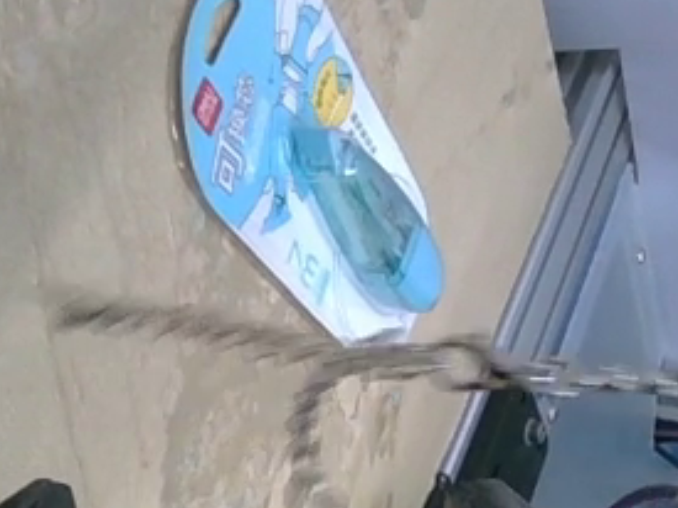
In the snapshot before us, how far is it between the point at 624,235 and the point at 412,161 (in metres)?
0.284

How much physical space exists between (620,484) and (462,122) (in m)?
0.345

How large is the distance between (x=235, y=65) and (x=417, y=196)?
4.78 inches

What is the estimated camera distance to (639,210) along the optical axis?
66.3 centimetres

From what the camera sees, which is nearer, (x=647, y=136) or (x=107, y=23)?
(x=107, y=23)

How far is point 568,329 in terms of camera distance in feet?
1.845

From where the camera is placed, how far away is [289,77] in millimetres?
317

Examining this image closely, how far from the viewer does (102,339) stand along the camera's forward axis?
0.847 ft

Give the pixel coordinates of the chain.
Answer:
(353,351)

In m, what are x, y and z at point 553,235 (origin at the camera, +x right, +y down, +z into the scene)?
(0.109, -0.009, 0.543)

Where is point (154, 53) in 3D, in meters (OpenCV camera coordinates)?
(-0.046, -0.050, 0.267)

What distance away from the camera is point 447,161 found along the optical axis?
425mm

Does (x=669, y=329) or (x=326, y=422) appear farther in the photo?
(x=669, y=329)

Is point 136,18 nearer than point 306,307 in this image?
Yes

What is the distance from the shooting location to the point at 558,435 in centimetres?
55.5

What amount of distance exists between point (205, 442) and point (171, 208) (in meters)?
0.069

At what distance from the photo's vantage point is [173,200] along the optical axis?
27.8 centimetres

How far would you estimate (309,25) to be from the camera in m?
0.322
